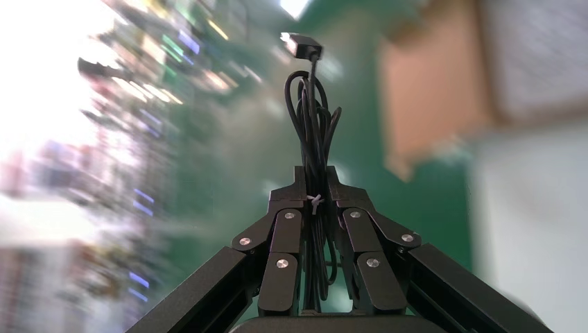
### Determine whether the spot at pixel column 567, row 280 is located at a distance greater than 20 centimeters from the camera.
Yes.

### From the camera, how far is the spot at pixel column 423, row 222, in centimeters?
52.3 centimeters.

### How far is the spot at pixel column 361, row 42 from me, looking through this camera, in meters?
0.674 meters.

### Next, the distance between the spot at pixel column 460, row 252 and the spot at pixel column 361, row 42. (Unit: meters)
0.477 meters.

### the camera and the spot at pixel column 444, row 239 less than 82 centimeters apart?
Yes.

